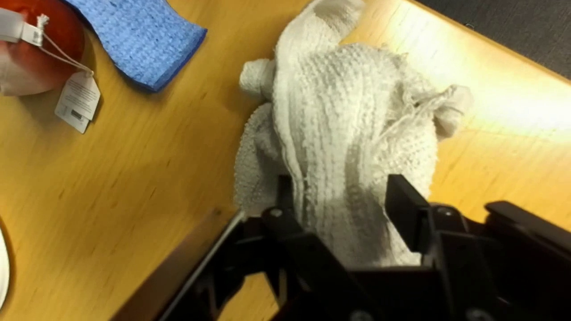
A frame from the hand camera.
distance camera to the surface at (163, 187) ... 293 mm
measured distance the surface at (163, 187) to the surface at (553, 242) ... 271 mm
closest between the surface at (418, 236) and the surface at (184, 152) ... The surface at (418, 236)
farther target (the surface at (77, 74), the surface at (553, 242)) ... The surface at (77, 74)
